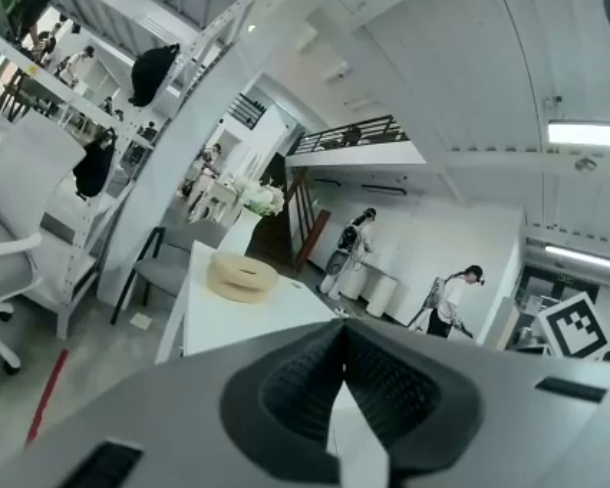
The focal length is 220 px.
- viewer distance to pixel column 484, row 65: 3.3 ft
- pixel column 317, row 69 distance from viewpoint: 17.3 ft
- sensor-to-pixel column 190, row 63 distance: 2.8 ft
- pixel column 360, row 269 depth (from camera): 12.4 ft
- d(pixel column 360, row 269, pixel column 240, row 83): 11.0 ft
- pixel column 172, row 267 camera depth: 4.3 ft
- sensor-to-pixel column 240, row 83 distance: 3.8 ft
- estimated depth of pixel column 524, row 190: 6.4 ft
